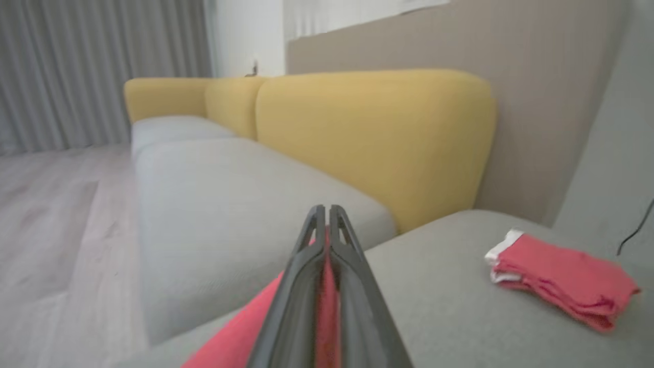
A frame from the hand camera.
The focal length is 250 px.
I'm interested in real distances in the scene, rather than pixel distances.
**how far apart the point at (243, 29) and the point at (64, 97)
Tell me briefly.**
Approximately 195.6 cm.

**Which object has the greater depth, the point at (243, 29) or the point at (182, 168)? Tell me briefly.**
I'd go with the point at (243, 29).

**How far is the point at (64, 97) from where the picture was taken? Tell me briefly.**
Depth: 230.6 cm.

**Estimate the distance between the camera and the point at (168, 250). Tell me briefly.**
Its depth is about 45.5 cm.

